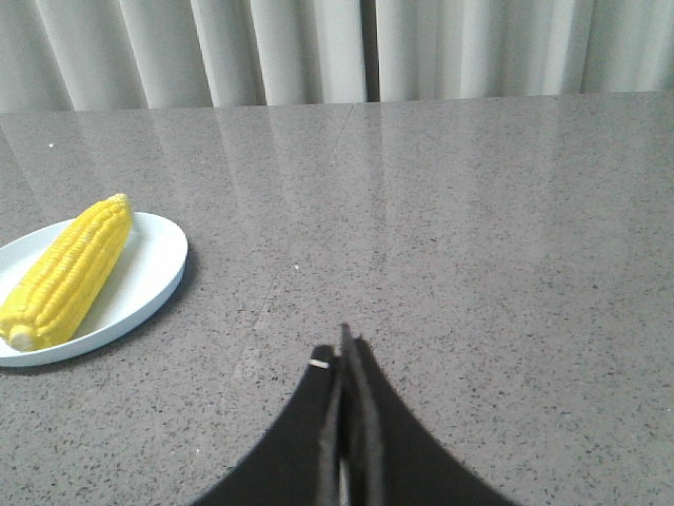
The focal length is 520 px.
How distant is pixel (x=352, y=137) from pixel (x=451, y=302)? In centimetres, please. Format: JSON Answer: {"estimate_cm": 32.7}
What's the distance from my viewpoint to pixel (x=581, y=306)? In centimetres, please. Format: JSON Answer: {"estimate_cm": 35.6}
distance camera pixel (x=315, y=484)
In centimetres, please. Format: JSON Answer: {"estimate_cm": 6.5}
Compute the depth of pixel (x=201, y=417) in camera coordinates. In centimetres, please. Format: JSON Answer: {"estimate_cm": 30.8}
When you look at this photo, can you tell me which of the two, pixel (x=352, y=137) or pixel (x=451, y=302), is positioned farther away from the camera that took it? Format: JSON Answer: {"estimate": "pixel (x=352, y=137)"}
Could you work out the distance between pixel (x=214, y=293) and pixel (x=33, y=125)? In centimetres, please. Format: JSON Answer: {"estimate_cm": 58.1}
